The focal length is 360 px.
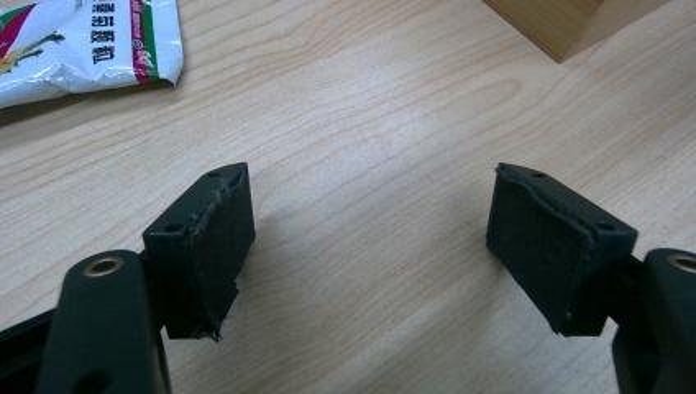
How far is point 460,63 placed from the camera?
0.435 feet

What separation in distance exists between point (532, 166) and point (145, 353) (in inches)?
4.49

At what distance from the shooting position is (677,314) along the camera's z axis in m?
0.045

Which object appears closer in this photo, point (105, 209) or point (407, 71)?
point (105, 209)

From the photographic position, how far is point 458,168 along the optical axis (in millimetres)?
113

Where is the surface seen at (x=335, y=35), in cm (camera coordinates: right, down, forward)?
(-0.4, -6.3, 13.8)

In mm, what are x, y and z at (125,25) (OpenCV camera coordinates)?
(-78, -61, 125)

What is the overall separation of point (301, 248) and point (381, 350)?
0.034 m

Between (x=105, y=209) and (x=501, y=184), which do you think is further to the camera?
(x=105, y=209)

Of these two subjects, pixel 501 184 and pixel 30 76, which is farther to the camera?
pixel 30 76

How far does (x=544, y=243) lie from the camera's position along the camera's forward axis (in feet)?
0.220

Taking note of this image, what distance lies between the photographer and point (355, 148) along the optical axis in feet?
0.379

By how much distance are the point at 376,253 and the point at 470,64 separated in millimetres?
82

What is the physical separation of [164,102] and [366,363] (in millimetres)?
106

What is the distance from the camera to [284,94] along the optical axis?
125mm

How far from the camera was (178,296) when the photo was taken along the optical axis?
0.059m

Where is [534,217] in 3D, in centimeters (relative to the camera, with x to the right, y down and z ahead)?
(3.7, 0.4, 6.9)

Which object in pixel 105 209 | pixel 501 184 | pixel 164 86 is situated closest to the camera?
pixel 501 184

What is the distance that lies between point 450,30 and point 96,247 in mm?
144

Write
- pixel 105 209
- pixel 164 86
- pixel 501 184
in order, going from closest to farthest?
pixel 501 184 → pixel 105 209 → pixel 164 86

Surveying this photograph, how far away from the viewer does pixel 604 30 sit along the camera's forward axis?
0.133 meters

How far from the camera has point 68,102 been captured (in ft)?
0.399

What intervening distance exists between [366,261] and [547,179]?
49 millimetres
